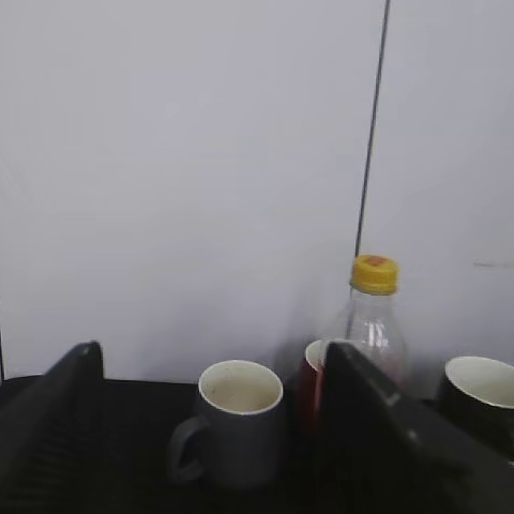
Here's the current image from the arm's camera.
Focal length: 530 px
What's the gray cup located at <238, 433>'s width?

~0.088m

Tell me how far into the scene the gray cup located at <238, 433> sits, measured from the camera.

~0.433m

How much distance lies between the gray cup located at <238, 433> and the cup handle located at <191, 427>, point to point?

~0.041m

Let me know the depth of the cup handle located at <191, 427>.

~0.446m

